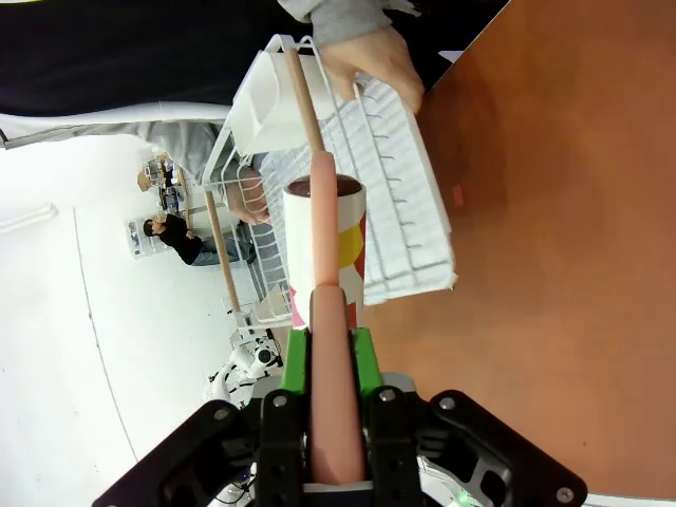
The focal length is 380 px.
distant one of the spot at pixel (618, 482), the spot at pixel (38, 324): The spot at pixel (38, 324).
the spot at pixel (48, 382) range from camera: 3.88 meters.
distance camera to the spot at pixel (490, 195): 0.45 meters.
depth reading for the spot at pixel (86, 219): 4.61 meters.
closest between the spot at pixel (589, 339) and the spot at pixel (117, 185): The spot at pixel (589, 339).
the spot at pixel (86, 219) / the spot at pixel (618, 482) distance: 5.89 meters.
